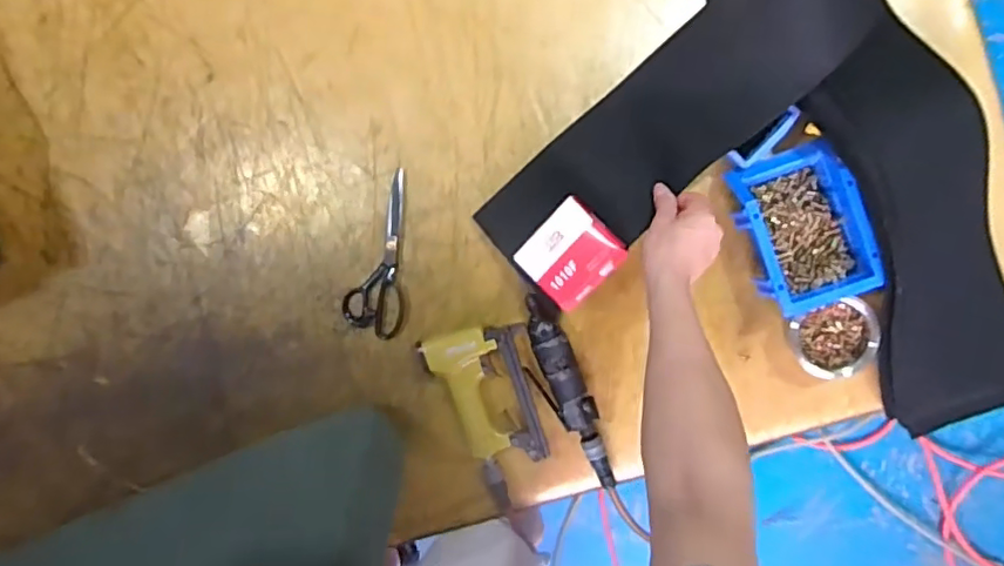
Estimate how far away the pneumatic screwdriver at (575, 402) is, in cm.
85.3
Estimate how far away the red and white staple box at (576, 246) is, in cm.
77.7
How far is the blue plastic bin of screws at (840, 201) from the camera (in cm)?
80.0
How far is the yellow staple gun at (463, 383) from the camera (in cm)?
85.8
